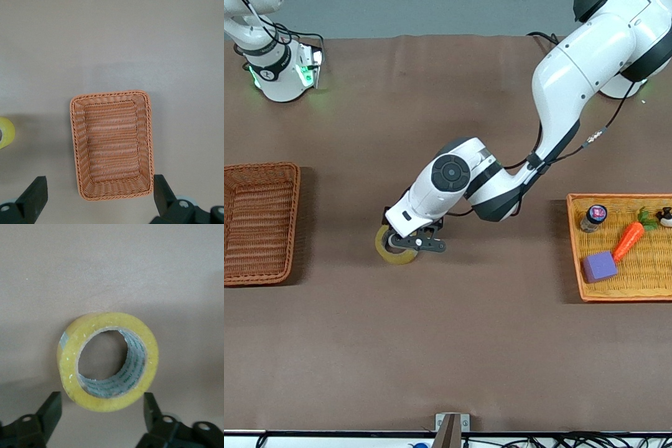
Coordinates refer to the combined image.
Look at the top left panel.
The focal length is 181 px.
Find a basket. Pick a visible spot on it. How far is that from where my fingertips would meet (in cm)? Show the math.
Where the fingertips would meet: pixel (100, 178), depth ≈ 16.4 cm
Basket: pixel (74, 139), depth ≈ 55.2 cm
Forward = object depth - fingertip depth = 55.2 - 16.4 = 38.8 cm
Right of the fingertips ≈ -10.6 cm
Down from the fingertips ≈ 2.3 cm
Straight-line distance = √(forward² + right² + down²) = √(38.8² + (-10.6)² + 2.3²) = 40.3 cm
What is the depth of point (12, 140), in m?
0.608
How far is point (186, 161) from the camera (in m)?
0.626
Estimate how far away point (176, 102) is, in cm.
60.7
